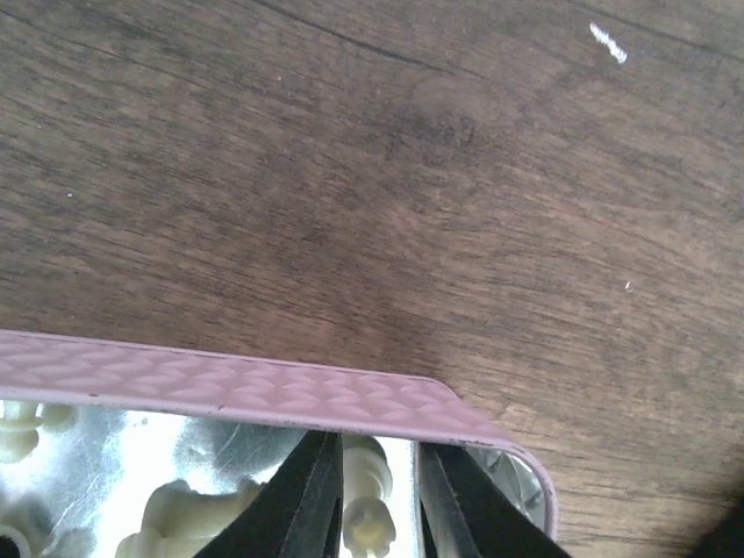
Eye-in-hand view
Exercise: find the lateral displacement from the fingertips to the pink tray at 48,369. Roughly is fine. Tell me briefly.
Answer:
Best guess: 6 centimetres left.
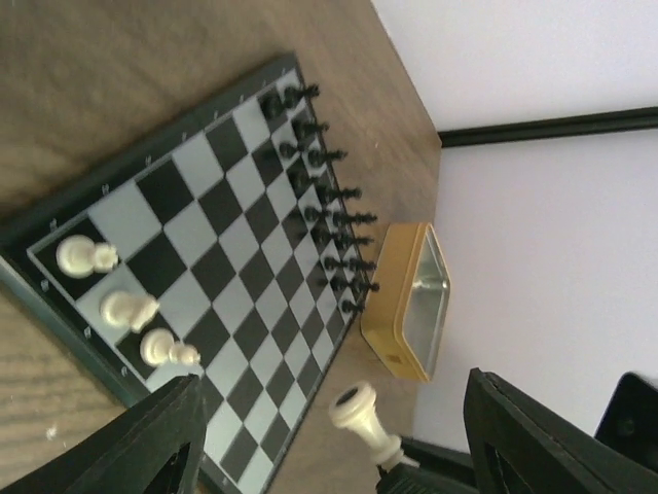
Exercise: find the lateral displacement from the fingertips to the cream-white rook at 158,349. Roughly is fine. Tell me briefly.
Answer:
Best guess: 10 centimetres left.
